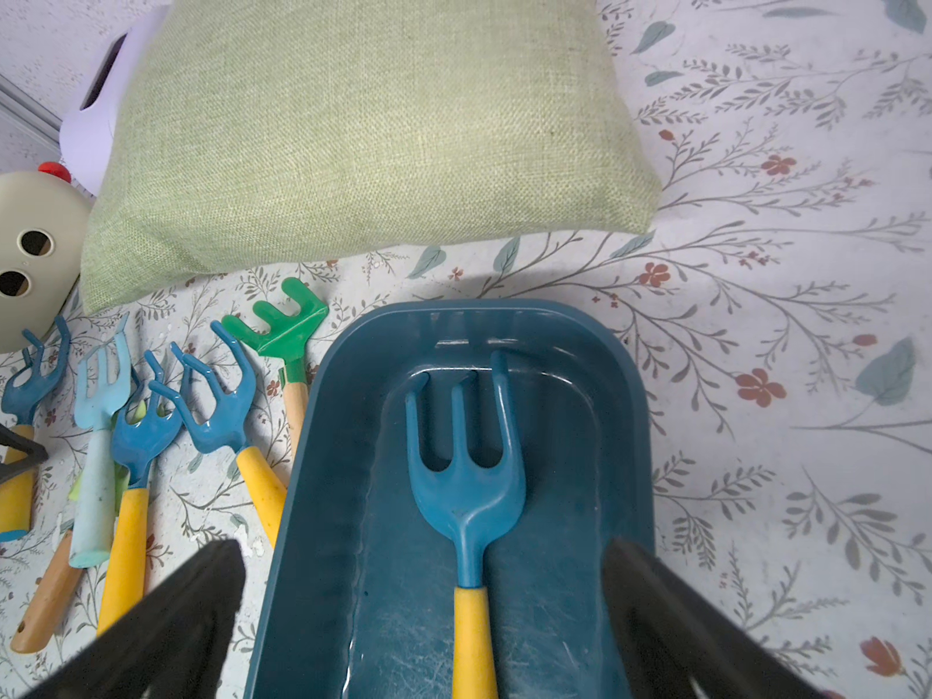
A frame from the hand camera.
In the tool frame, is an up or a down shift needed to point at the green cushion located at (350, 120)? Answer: Up.
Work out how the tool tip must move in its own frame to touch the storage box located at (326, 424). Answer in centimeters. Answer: Left: 5.5 cm, down: 5.0 cm, forward: 11.5 cm.
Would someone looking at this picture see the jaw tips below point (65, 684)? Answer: No.
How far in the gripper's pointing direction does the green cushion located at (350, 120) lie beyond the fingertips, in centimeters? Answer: 17.3 cm.
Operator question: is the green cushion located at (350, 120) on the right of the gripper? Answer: No.
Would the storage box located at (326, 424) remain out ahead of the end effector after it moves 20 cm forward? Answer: No.
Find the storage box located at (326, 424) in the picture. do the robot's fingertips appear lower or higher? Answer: Lower.
